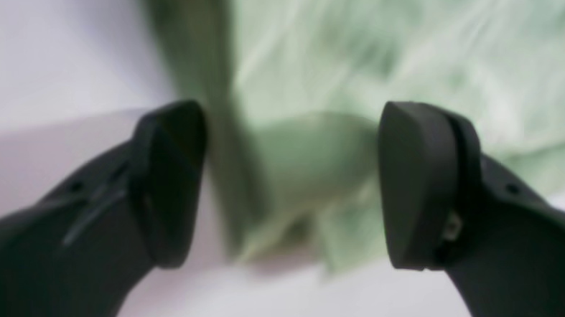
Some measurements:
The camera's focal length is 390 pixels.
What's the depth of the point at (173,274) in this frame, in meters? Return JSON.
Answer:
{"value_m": 0.117}
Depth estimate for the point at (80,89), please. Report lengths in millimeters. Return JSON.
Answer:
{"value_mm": 106}
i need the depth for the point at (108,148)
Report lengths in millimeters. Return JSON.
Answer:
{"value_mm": 110}
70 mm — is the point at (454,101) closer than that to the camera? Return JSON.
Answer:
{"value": false}
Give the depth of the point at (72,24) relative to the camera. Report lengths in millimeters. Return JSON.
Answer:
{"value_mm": 104}
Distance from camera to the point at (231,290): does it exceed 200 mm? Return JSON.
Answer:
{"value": false}
